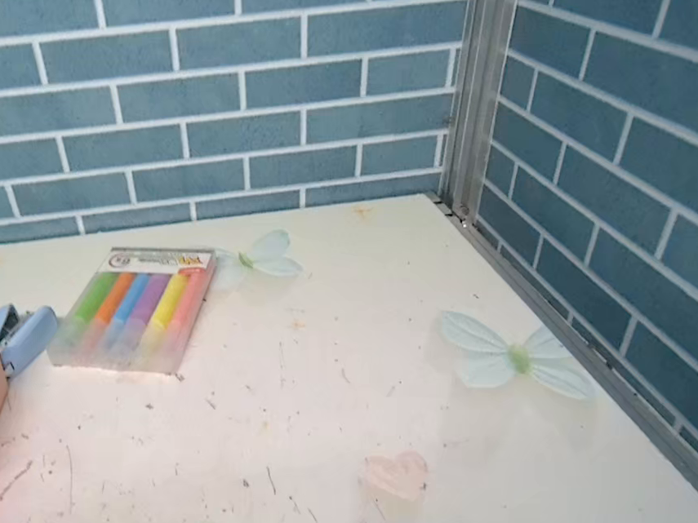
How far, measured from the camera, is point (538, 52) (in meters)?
0.565

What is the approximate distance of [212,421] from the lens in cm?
34.7

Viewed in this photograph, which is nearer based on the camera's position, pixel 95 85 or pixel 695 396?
pixel 695 396

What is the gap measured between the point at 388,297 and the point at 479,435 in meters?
0.149

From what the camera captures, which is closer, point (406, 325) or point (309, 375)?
point (309, 375)

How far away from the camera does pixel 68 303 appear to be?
444 millimetres

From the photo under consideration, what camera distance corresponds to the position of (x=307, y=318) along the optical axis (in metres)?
0.447

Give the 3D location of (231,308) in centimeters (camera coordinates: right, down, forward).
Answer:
(-10.0, 3.9, 45.2)

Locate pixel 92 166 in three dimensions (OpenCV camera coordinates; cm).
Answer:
(-27.3, -9.4, 55.7)

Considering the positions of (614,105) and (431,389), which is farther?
(614,105)

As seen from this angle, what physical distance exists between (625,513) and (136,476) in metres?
0.274

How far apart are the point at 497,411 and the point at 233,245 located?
283mm

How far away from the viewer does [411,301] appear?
1.562 ft

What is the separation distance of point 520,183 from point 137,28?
398mm

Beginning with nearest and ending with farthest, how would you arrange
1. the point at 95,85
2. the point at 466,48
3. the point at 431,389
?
the point at 431,389 < the point at 95,85 < the point at 466,48

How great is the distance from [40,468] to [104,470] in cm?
4.2

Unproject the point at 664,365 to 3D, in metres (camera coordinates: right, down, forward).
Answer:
(0.221, 0.074, 0.449)

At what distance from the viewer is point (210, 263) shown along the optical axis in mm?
478

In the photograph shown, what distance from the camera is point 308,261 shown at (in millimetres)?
521

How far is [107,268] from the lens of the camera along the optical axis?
459mm

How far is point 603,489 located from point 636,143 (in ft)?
0.795

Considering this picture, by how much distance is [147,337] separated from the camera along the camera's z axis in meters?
0.390

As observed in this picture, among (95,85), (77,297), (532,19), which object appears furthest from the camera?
(532,19)
